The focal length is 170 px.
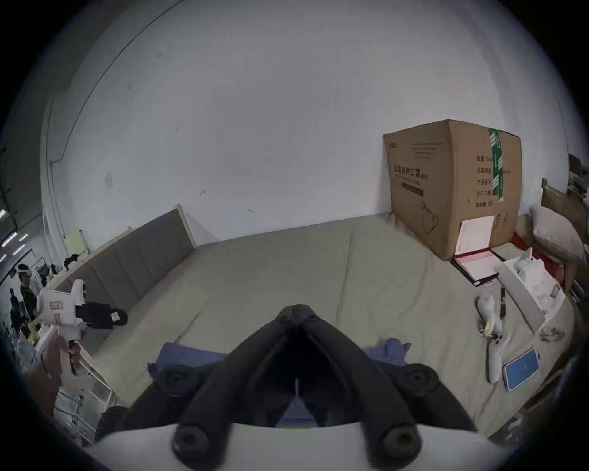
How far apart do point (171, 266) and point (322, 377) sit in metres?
1.296

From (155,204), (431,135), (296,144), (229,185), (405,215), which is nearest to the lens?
(431,135)

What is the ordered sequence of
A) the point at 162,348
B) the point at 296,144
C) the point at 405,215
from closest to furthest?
the point at 162,348 → the point at 405,215 → the point at 296,144

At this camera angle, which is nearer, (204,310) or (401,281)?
(401,281)

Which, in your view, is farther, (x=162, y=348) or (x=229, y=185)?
(x=229, y=185)

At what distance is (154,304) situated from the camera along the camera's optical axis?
2.074ft

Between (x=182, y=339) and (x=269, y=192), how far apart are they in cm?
92.7

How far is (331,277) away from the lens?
0.599m

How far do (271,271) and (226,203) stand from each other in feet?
2.266

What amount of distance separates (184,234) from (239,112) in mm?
975

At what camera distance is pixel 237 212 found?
116.9 centimetres

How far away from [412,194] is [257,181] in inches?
35.29

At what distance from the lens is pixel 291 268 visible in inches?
27.98

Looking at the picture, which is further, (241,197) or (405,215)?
(241,197)

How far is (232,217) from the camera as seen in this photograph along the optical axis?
1190 millimetres

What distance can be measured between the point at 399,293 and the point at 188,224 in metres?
1.460

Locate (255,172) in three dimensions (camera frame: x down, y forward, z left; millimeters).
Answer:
(-401, 1045, 246)

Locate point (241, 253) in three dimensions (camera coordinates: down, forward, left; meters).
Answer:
(0.101, 0.965, 0.302)

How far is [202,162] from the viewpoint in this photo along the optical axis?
1042mm

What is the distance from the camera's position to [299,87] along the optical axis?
79.0cm

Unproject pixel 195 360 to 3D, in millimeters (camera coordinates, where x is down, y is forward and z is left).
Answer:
(351, 357, 280)

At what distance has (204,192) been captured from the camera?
44.64 inches

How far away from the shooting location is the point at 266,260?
2.684 feet
